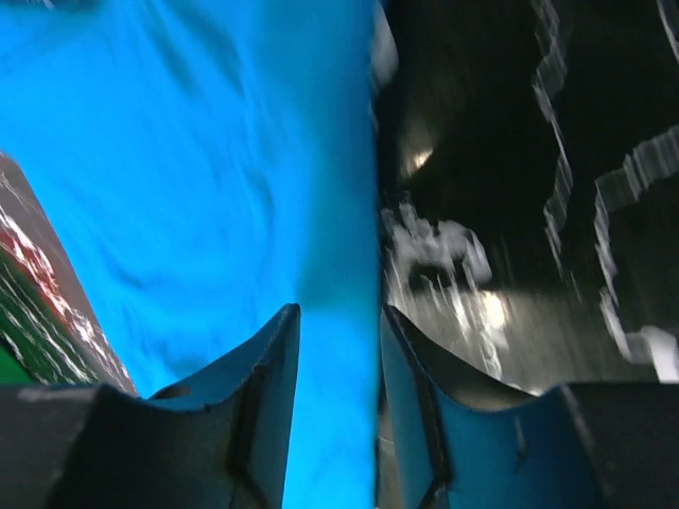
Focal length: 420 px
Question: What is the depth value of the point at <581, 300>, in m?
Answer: Approximately 0.123 m

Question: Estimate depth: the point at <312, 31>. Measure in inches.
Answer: Approximately 4.6 in

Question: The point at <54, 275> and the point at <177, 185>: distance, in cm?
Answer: Approximately 21.1 cm

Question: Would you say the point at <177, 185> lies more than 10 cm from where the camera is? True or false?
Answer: True

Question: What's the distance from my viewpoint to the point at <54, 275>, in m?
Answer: Approximately 0.323 m

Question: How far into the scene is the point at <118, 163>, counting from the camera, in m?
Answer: Approximately 0.199 m

